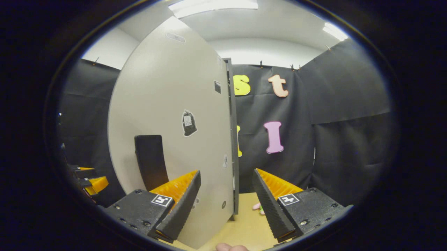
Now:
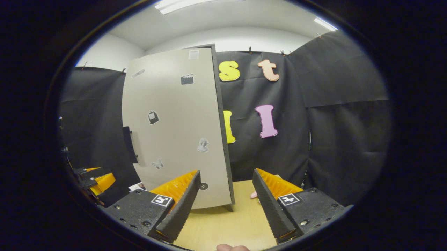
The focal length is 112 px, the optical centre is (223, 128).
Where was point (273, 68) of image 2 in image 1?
[282, 84]
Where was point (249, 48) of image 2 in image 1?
[260, 62]
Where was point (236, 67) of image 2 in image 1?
[247, 82]
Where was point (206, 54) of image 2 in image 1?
[223, 71]
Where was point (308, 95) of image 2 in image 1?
[315, 111]
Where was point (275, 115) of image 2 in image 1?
[282, 132]
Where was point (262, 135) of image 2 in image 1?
[268, 151]
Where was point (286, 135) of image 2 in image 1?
[291, 151]
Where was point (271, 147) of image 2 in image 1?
[276, 163]
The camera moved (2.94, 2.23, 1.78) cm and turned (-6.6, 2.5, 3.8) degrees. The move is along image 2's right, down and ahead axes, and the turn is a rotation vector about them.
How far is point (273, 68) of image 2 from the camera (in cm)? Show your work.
Same point in image 1: (282, 84)
Lens distortion: too large to triangulate
Depth by eye ≈ 85.4 cm
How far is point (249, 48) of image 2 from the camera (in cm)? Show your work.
Same point in image 1: (260, 62)
Lens distortion: too large to triangulate
Depth by eye ≈ 88.1 cm
